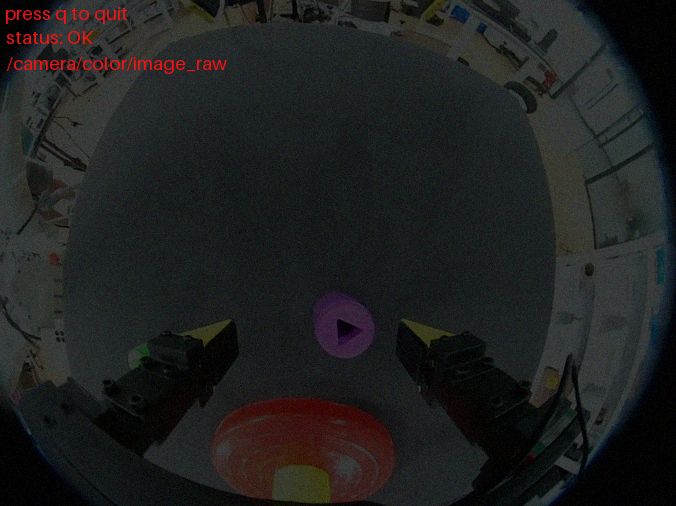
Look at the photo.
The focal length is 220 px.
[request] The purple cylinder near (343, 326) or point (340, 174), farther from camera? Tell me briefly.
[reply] It's point (340, 174).
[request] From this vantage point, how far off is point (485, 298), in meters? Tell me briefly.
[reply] That's 0.159 m.
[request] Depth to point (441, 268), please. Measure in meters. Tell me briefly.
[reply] I'd estimate 0.162 m.
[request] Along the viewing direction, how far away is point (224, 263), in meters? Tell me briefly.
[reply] 0.159 m.
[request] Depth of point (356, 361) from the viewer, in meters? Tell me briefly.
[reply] 0.151 m, roughly.
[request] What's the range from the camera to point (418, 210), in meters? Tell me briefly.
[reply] Approximately 0.168 m.
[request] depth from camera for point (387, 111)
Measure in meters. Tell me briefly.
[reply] That's 0.181 m.
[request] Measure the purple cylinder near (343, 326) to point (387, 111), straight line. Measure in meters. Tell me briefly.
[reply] Best guess: 0.193 m.
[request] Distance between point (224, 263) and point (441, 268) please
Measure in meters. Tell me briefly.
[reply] 0.171 m
